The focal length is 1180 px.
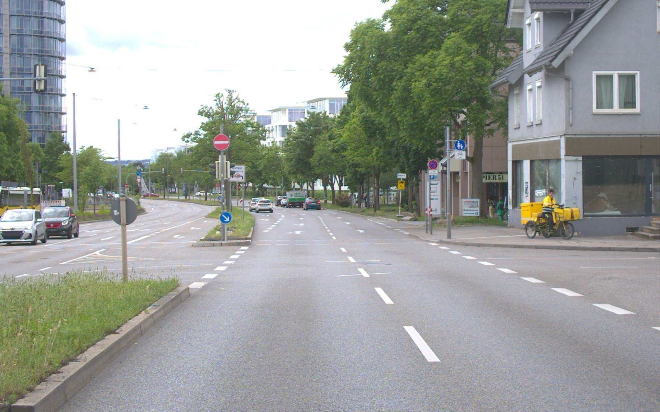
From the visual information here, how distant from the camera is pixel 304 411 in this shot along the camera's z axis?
28.4 ft

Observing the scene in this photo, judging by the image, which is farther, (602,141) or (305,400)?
(602,141)

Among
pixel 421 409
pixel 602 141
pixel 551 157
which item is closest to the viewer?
pixel 421 409

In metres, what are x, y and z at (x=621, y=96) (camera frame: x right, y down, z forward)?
(10.46, -3.75, 42.01)

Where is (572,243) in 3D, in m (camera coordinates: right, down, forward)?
(7.47, 1.27, 35.90)

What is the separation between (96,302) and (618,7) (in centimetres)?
3133

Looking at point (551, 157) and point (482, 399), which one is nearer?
point (482, 399)

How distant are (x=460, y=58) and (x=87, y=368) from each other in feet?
158

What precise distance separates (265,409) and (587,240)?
1217 inches

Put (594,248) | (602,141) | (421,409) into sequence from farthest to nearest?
(602,141), (594,248), (421,409)

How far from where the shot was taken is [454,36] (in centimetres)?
5863

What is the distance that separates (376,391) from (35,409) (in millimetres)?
2922

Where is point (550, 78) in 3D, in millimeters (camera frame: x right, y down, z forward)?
(8665, -4769, 45743)

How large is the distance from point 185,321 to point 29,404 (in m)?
6.45

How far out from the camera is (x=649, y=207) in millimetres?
41957

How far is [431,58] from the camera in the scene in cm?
5729

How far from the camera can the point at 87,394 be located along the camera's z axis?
9.29 metres

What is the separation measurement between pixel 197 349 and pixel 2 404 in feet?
13.7

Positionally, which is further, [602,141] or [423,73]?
[423,73]

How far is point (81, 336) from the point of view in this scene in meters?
10.7

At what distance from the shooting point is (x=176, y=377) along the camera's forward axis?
1007 centimetres

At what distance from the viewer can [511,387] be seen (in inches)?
384

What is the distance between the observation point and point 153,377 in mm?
10246
